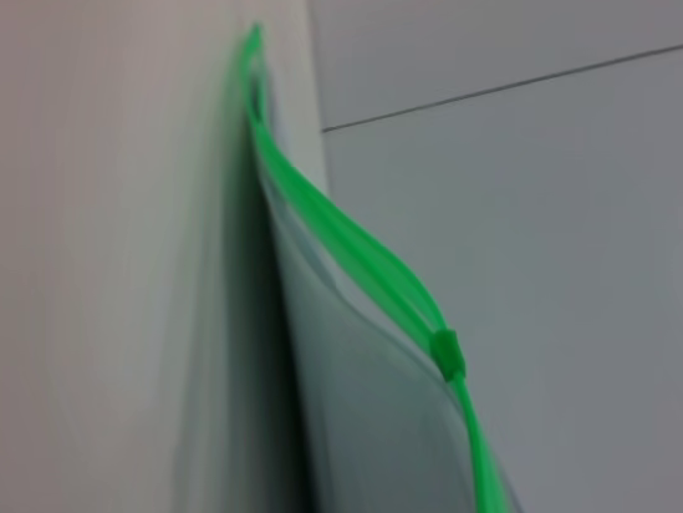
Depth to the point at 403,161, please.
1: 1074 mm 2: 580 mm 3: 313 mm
2: 580 mm
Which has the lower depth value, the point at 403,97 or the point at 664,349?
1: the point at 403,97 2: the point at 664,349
2: the point at 664,349
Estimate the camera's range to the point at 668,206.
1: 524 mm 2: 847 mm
1: 524 mm
